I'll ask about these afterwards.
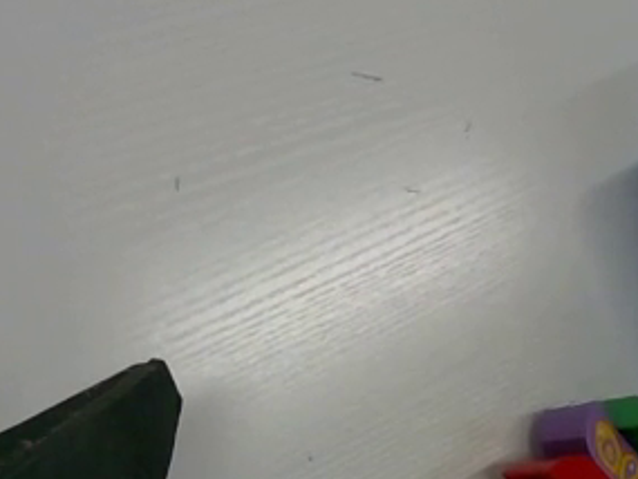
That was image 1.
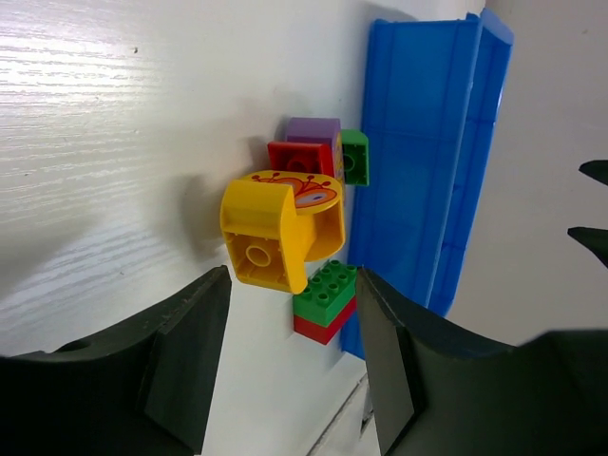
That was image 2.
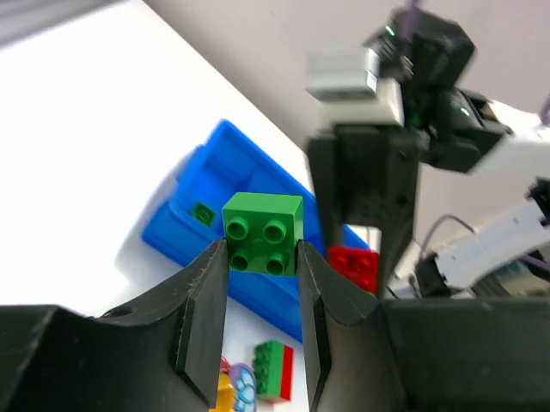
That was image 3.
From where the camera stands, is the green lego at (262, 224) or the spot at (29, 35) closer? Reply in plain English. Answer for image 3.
Closer: the green lego at (262, 224)
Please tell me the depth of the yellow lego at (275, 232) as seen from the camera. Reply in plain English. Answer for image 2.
Roughly 16.6 centimeters.
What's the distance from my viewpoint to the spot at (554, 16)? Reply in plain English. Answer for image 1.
Somewhere near 40.6 centimeters.
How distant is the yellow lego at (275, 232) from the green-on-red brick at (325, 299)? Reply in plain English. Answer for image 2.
It comes to 13.9 centimeters.
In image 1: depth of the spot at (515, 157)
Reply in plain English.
Depth: 39.0 centimeters.
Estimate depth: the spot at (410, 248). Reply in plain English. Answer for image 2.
The depth is 33.7 centimeters.
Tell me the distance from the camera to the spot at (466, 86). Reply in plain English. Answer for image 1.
38.8 centimeters from the camera.
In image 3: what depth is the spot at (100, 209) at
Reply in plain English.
38.0 centimeters.
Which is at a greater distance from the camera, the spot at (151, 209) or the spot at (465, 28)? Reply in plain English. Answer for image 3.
The spot at (465, 28) is deeper.
